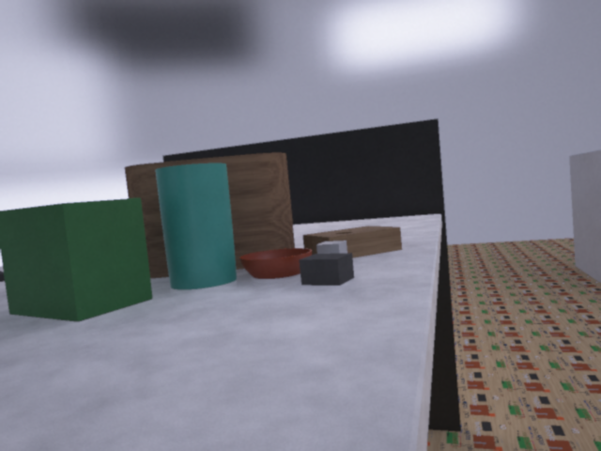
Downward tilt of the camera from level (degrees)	4
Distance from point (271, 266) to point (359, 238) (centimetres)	15
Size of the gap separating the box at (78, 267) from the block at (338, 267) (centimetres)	14
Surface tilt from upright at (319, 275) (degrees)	0
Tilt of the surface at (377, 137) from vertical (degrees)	0
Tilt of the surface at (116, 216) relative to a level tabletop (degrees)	90
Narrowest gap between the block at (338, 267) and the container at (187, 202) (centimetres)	9
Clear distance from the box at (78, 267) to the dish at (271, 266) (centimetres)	10
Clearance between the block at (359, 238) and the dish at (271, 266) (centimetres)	4
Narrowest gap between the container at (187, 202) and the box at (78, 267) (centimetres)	4
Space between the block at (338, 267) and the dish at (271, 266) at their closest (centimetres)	2
